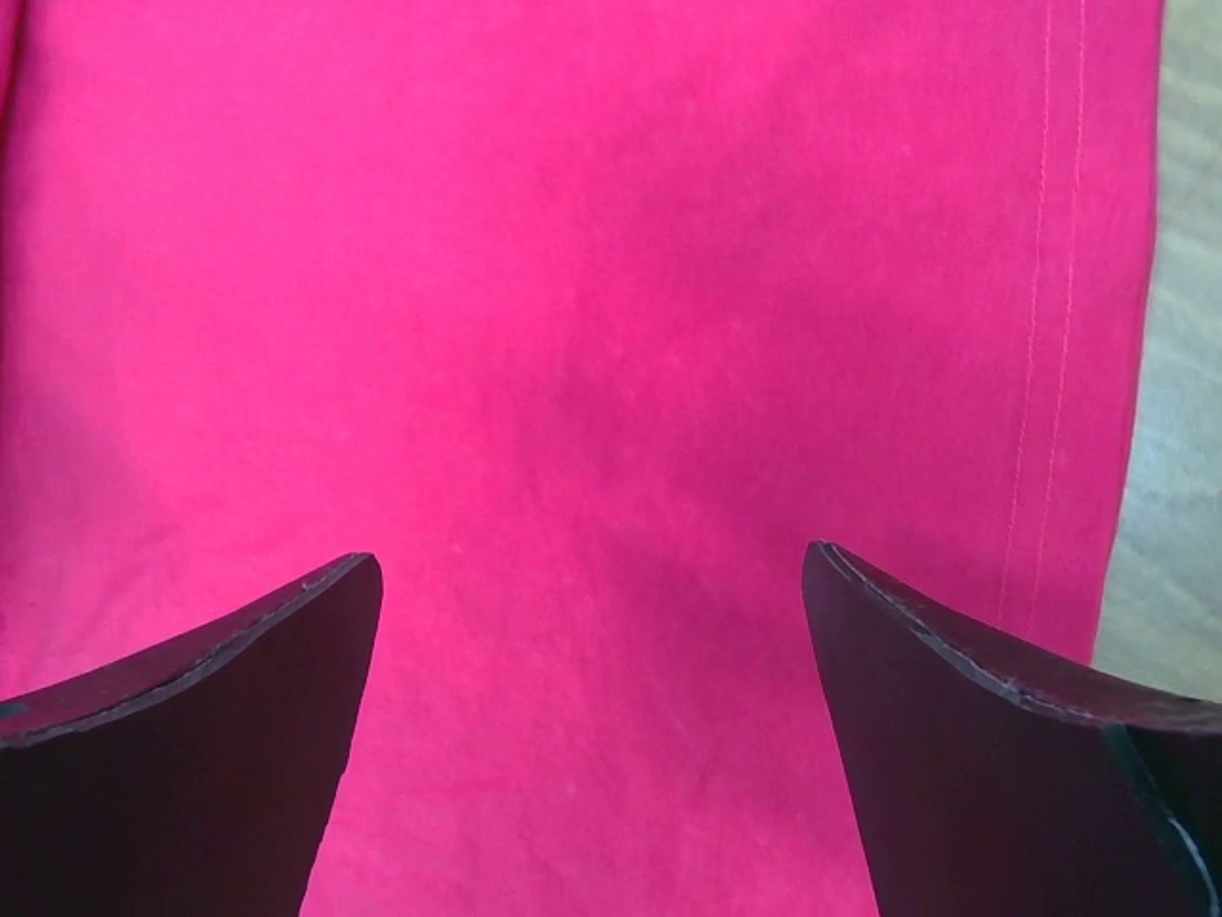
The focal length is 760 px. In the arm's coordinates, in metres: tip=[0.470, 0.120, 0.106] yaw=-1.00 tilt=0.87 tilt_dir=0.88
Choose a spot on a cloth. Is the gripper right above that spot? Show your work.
Cloth: at (569, 306)
Going straight down, the gripper lands at: (680, 516)
Error right in the image ≈ -0.032 m
Error up in the image ≈ 0.060 m
Image right, in the arm's axes = (cos(yaw), sin(yaw)) = (cos(-1.00), sin(-1.00)) = (0.540, -0.841)
Image up, in the arm's axes = (-sin(yaw), cos(yaw)) = (0.841, 0.540)
Move = error right · image right + error up · image up = -0.032 · (0.540, -0.841) + 0.060 · (0.841, 0.540) = (0.033, 0.059) m
New position = tip + move = (0.470, 0.120) + (0.033, 0.059) = (0.503, 0.179) m
Distance to move = √(0.033² + 0.059²) = 0.068 m
Lined up (within 0.02 m)? 0.068 ≥ 0.02, so no
